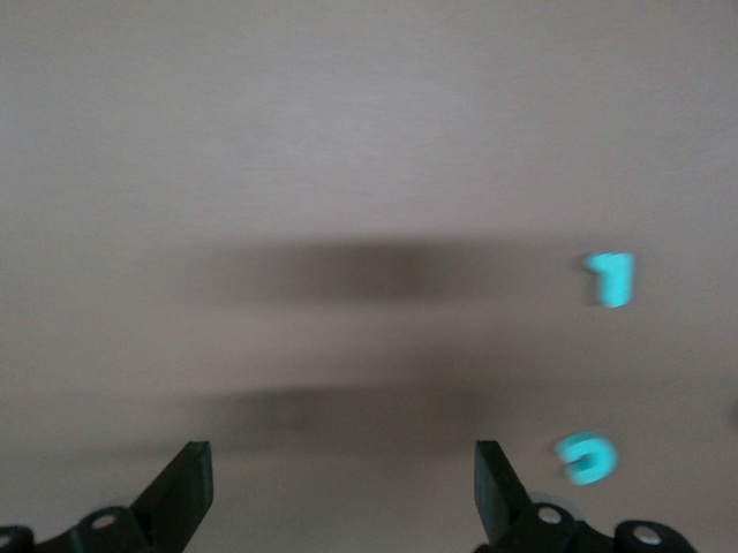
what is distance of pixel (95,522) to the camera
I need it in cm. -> It's 10 centimeters away.
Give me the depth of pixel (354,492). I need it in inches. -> The depth is 9 inches.
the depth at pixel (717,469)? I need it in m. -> Approximately 0.23 meters.
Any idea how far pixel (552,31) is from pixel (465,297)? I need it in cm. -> roughly 12 centimeters
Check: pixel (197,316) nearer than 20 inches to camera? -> Yep.
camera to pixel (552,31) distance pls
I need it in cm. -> Maybe 19 centimeters.
